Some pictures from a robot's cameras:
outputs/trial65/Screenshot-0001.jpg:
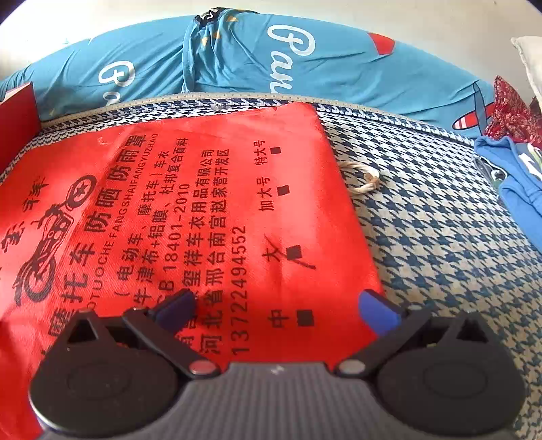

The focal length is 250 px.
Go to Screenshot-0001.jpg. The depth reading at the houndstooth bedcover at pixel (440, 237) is 0.214 m.
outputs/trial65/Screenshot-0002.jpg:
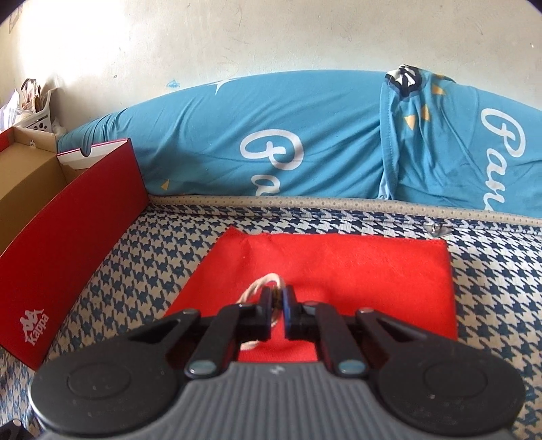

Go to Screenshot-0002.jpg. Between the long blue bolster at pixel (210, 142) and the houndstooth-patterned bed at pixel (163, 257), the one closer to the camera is the houndstooth-patterned bed.
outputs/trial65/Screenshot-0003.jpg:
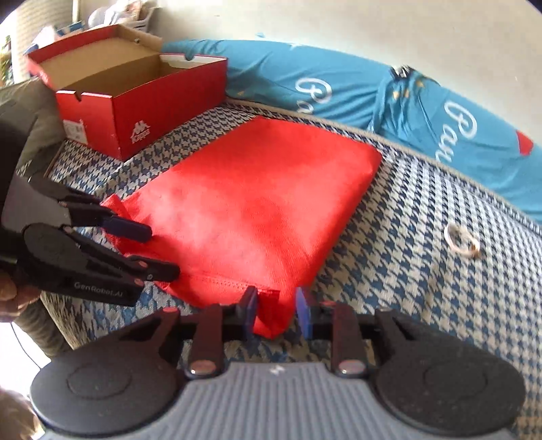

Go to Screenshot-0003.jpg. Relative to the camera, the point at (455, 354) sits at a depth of 0.049 m.
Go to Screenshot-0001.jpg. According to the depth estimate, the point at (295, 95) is 0.371 m from the camera.
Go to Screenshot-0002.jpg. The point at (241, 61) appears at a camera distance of 0.329 m.
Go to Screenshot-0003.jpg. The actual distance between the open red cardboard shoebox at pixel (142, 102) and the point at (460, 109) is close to 0.586 m.
